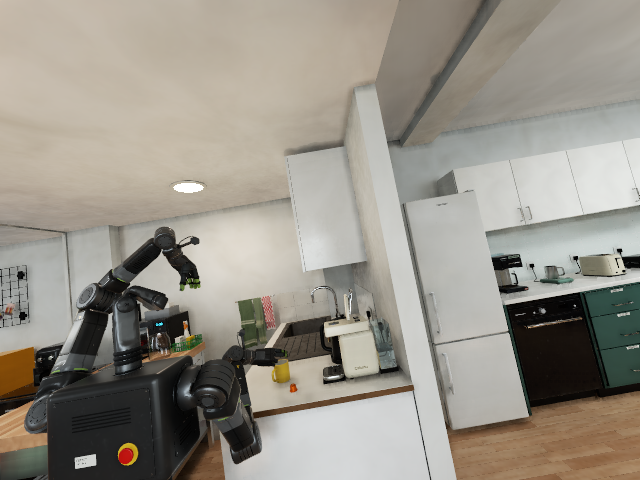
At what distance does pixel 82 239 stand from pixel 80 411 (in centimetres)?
282.2

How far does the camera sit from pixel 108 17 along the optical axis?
69.6cm

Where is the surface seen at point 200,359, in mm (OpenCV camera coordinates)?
(-1069, 1069, 2192)

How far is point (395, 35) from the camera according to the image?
1436 mm

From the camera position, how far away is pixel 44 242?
2718 millimetres

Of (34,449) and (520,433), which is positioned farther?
(520,433)

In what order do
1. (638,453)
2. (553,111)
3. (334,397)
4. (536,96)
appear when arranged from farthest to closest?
(553,111)
(536,96)
(638,453)
(334,397)

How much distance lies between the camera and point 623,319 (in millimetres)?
1985

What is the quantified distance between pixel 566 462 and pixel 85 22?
307.5 cm

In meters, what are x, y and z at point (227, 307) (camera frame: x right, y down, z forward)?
(-0.993, 0.725, 2.631)

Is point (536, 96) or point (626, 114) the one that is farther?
point (626, 114)

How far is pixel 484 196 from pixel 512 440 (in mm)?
1965

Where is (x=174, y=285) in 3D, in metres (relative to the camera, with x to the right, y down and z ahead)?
(-1.579, 0.494, 2.659)

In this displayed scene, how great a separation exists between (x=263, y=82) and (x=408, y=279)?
1.041 m

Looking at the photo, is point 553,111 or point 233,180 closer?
point 233,180

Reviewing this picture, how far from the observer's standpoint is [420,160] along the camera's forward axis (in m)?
2.766

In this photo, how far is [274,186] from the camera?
231.1 cm

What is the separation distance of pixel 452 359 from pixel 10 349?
439.6cm

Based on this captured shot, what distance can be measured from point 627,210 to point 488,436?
2909mm

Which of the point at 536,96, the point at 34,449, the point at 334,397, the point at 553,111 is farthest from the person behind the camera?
the point at 553,111

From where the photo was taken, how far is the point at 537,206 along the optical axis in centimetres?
236.1

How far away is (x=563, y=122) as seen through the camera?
9.163 feet

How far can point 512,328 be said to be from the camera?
2.011 metres
